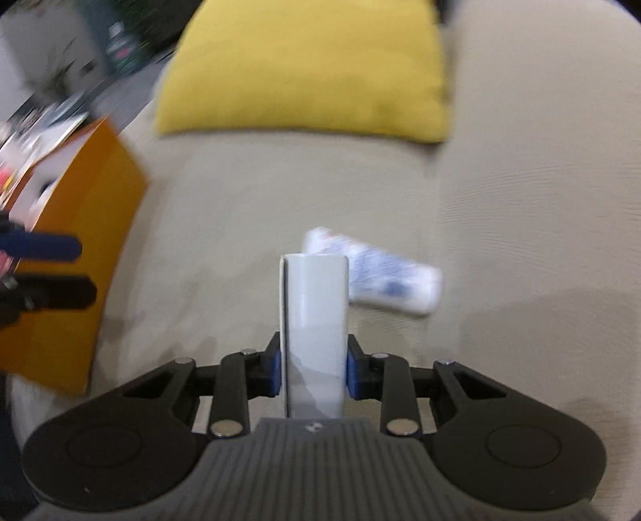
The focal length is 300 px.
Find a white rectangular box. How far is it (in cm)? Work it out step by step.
Pixel: (314, 320)
Edge pixels: (283, 336), (347, 336)
Size in the image = 347 - 283 = 64 px
Physical size ≈ 2.4 cm
Distance = focal length · physical size / size in the image = 300 · 2.4 / 64 = 11.2 cm
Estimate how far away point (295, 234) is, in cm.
27.8
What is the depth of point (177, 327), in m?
0.242
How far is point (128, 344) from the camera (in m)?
0.236
